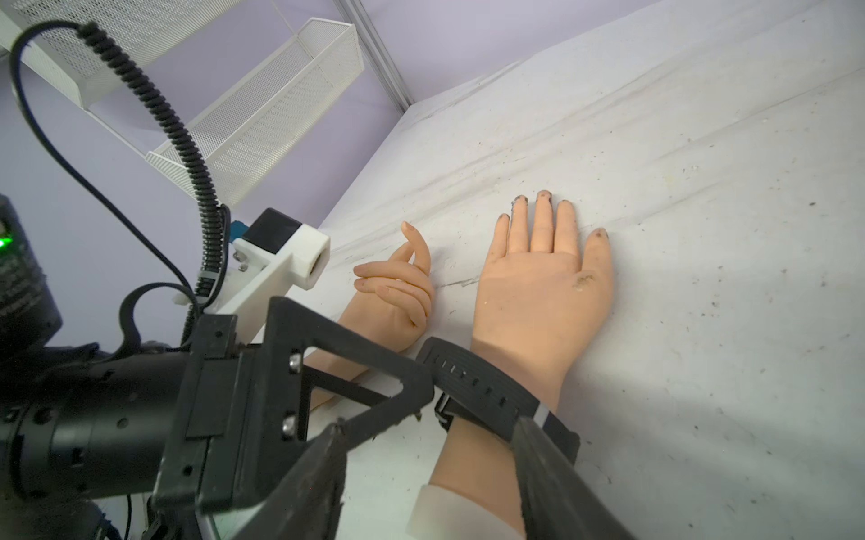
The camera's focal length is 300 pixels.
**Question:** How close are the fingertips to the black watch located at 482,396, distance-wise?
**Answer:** Close to 2.3 inches.

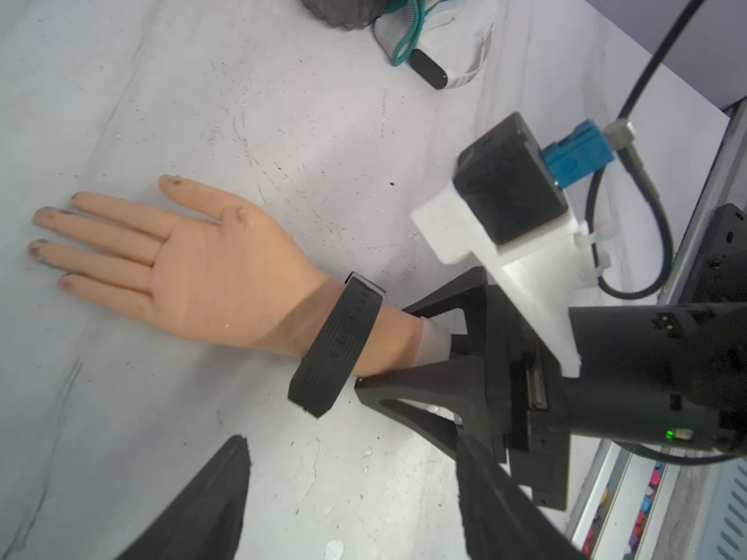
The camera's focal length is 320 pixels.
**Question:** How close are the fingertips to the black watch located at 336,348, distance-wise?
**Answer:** Close to 2.6 inches.

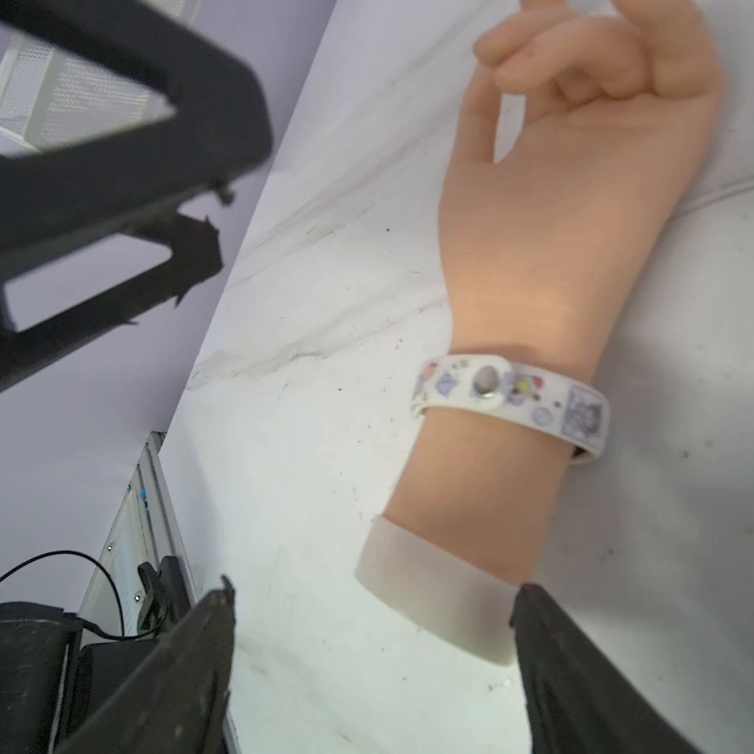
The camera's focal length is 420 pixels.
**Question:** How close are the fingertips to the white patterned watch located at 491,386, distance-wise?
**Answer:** Close to 2.3 inches.

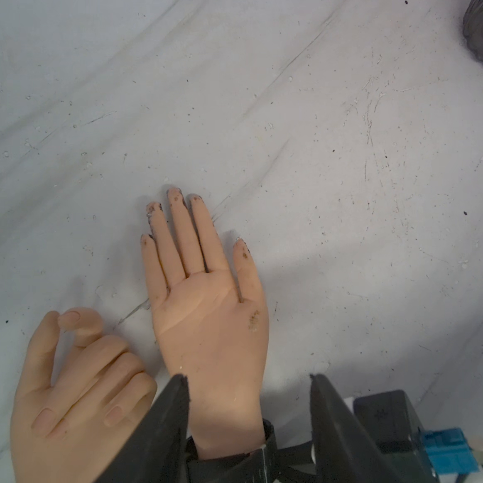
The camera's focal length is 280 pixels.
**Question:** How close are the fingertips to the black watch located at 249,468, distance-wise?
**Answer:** Close to 4.6 inches.

